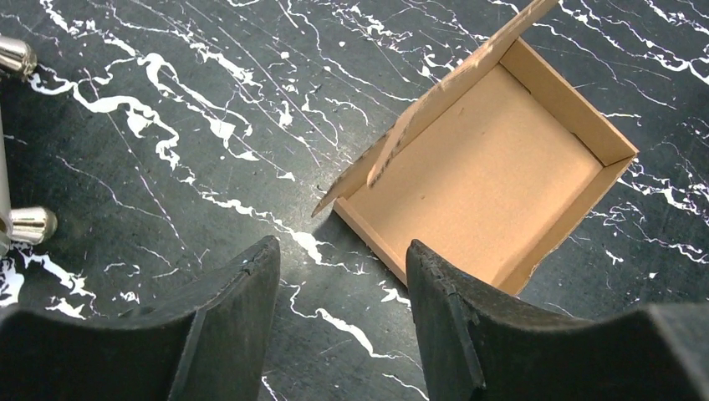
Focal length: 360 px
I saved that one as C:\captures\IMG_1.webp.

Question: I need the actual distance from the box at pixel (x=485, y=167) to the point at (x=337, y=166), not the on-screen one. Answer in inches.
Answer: ~4.7 inches.

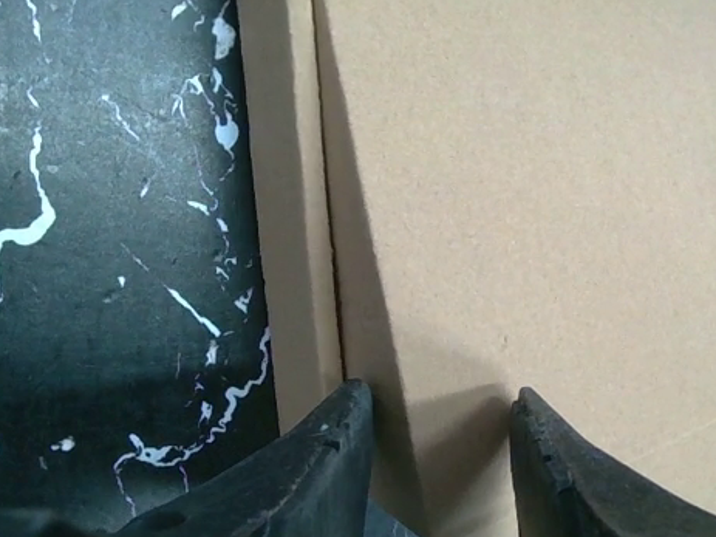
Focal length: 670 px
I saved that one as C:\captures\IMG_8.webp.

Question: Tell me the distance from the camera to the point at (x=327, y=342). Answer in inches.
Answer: ~5.9 inches.

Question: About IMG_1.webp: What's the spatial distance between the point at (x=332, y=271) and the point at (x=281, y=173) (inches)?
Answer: ~3.2 inches.

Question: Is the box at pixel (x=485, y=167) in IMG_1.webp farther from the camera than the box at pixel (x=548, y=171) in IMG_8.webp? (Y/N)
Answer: Y.

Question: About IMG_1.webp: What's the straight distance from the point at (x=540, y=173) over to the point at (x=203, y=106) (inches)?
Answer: ~10.8 inches.

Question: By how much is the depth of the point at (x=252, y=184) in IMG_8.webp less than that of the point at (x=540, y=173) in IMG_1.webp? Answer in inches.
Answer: 4.6 inches.

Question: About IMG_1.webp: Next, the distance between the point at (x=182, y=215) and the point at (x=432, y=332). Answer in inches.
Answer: ~8.3 inches.

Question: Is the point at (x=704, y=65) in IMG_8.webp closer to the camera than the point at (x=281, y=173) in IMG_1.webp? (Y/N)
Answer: Y.

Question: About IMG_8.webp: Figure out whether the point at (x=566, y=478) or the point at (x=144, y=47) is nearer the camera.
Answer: The point at (x=566, y=478).

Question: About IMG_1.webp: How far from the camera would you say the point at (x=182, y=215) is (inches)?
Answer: ~10.1 inches.

